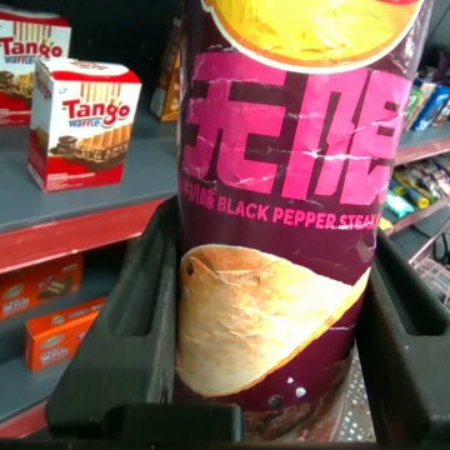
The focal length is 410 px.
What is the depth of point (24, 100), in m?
0.529
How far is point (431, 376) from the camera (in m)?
0.073
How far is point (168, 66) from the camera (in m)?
0.670
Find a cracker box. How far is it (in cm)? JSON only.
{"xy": [86, 91], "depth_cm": 41.1}
